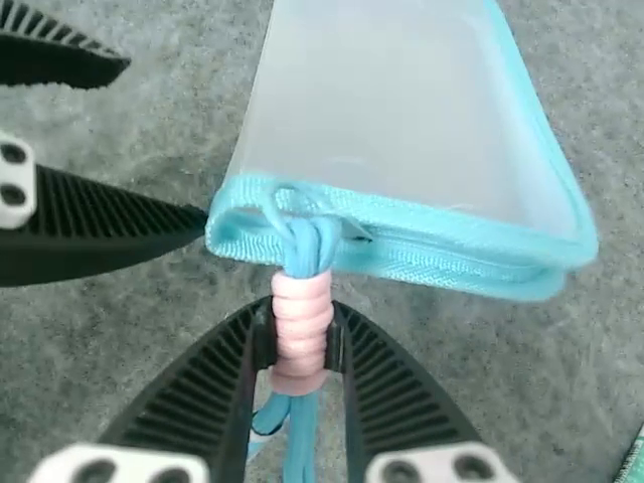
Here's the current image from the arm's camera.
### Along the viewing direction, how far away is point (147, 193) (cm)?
Around 23.0 cm.

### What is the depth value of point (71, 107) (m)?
Depth: 0.235 m.

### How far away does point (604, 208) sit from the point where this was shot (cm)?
Close to 26.5 cm.

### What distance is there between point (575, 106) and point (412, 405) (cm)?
They're about 25.7 cm apart.

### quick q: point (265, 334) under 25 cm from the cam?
Yes

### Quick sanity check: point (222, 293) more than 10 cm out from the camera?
Yes

